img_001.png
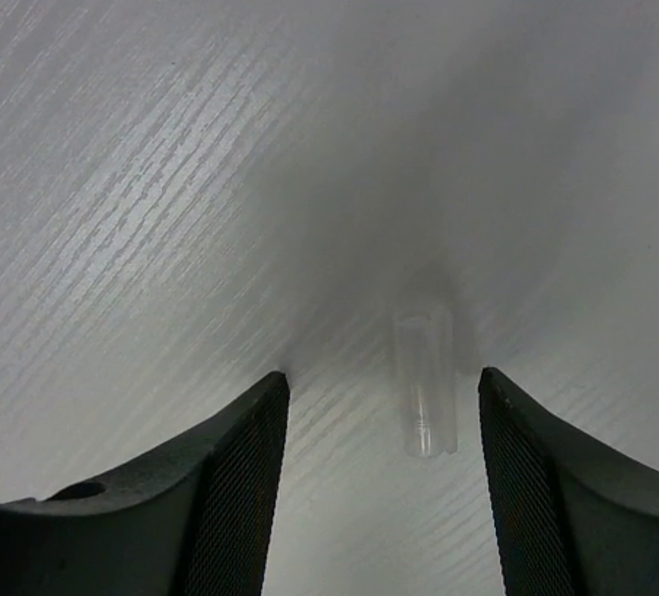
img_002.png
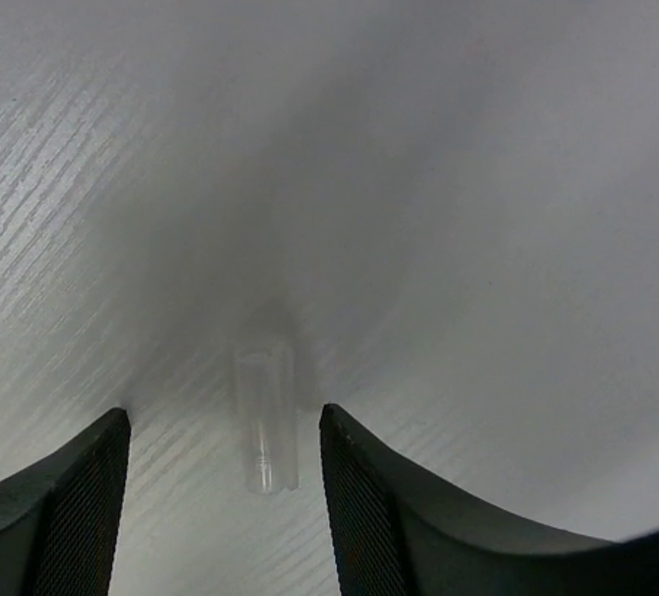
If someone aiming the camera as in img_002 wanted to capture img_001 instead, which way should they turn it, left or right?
left
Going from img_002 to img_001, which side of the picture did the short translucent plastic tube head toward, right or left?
right
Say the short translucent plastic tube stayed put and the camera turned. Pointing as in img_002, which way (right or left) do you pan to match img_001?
left
